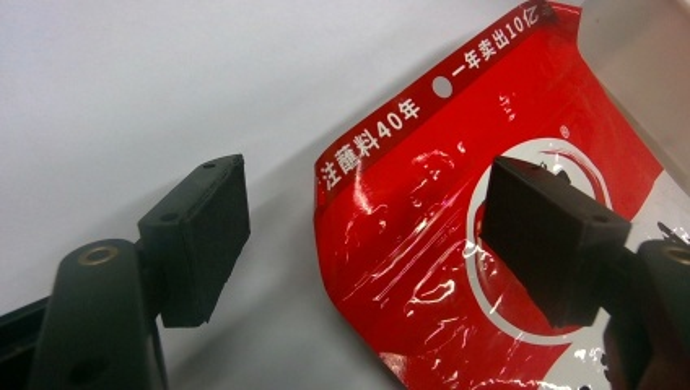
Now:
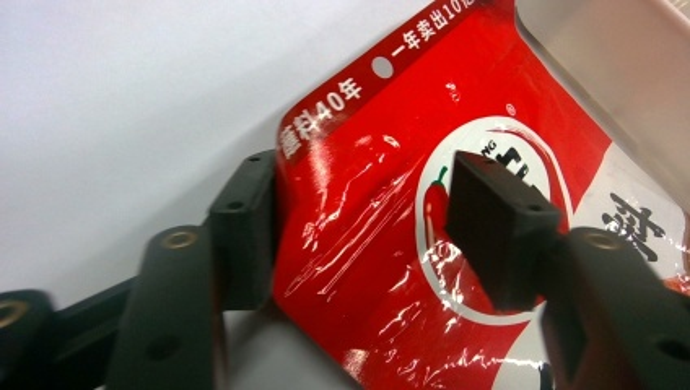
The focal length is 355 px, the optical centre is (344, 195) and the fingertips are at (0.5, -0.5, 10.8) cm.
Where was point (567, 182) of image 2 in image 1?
[614, 209]
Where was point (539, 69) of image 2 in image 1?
[597, 90]
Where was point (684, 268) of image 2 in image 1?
out of view
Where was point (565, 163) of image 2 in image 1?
[614, 189]
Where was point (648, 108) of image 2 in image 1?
out of view
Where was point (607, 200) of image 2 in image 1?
[654, 229]
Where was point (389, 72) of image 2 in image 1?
[449, 91]
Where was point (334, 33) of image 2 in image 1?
[390, 50]
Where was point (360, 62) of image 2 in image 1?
[420, 83]
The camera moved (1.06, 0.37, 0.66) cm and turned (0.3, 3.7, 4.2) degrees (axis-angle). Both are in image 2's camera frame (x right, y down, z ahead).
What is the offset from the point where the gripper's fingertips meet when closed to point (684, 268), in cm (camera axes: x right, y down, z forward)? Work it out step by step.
Match in image 1: out of view, so can't triangulate
Estimated depth ~ 14.4 cm
Right of the camera = (x - centre x) * depth / focal length = (684 - 344) * 14.4 / 355 = 13.8 cm
Down from the camera = (y - centre y) * depth / focal length = (268 - 195) * 14.4 / 355 = 3.0 cm
Offset = (right, down, depth) - fingertips = (13.8, 3.0, 14.4) - (0.5, -0.5, 10.8) = (13.3, 3.5, 3.6) cm
Would closing now pinch that exact spot? no
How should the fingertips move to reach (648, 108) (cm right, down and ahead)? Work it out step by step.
Match in image 1: out of view, so can't triangulate
Estimated depth ~ 15.9 cm
Right of the camera ~ 13.8 cm
Down from the camera ~ -4.0 cm
Offset = (right, down, depth) - fingertips = (13.8, -4.0, 15.9) - (0.5, -0.5, 10.8) = (13.3, -3.5, 5.1) cm
Would closing now pinch that exact spot? no
